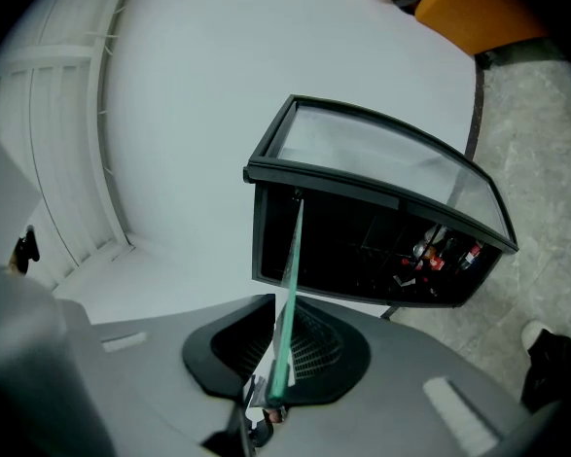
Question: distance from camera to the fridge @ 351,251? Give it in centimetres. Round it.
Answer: 66 centimetres.

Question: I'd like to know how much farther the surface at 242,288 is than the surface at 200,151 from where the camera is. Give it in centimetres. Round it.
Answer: 43 centimetres.

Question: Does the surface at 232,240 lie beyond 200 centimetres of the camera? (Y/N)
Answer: N.

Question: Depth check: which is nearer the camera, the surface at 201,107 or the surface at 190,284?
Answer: The surface at 201,107.

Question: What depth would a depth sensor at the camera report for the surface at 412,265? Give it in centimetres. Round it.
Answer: 52 centimetres.

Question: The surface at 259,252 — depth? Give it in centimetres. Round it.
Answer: 42 centimetres.

